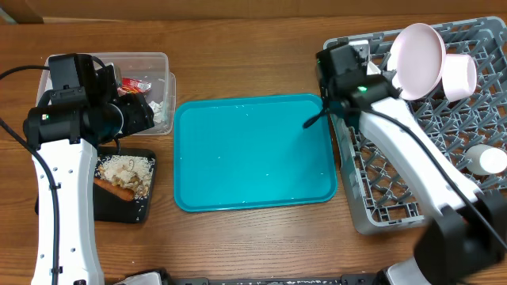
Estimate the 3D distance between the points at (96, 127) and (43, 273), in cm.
18.8
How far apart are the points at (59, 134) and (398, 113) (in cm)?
45.4
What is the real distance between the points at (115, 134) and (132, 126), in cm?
3.4
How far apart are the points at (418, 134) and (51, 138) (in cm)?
47.7
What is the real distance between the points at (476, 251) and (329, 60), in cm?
35.5
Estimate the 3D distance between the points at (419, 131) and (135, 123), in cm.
45.3
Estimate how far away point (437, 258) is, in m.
0.441
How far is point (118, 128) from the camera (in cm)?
60.2
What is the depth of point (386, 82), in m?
0.555
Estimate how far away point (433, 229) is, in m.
0.426
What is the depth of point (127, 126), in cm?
63.2
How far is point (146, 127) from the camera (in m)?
0.639
